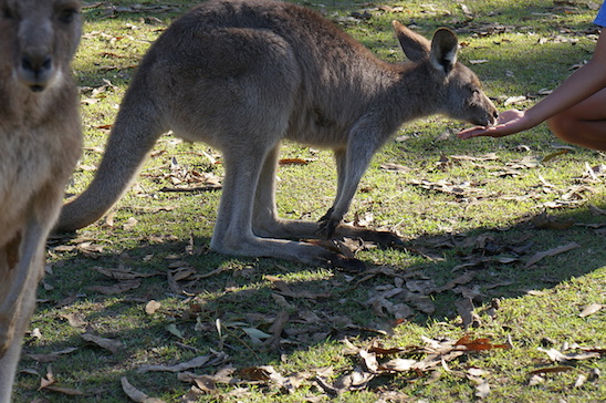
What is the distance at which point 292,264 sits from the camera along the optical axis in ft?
11.9

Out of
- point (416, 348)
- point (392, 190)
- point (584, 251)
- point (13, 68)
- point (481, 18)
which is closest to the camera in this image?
point (13, 68)

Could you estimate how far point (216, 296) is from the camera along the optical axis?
132 inches

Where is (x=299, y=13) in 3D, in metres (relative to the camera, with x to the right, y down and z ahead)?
(-0.01, -0.70, 3.92)

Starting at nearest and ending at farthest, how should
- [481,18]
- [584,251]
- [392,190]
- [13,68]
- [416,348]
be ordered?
[13,68] < [416,348] < [584,251] < [392,190] < [481,18]

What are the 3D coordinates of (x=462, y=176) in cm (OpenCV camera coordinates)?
(66, -10, 437)

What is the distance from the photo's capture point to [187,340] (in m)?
3.08

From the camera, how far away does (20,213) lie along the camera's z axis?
2284 millimetres

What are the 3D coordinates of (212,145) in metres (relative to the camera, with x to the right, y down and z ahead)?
(-0.32, -0.20, 3.67)

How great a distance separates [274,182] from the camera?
156 inches

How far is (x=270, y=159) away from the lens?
3853 mm

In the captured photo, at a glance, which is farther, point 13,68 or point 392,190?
point 392,190

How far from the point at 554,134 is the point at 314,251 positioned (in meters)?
1.28

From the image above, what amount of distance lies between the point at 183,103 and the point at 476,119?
4.14 ft

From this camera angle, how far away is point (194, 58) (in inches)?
143

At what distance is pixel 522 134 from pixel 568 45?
1241 millimetres

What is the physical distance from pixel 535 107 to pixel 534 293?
74 centimetres

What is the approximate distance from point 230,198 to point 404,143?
1.36m

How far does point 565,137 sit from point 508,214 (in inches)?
15.4

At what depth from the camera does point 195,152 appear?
4641 millimetres

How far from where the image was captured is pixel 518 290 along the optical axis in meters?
3.36

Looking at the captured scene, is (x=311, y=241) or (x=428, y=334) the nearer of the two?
(x=428, y=334)

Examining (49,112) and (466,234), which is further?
(466,234)
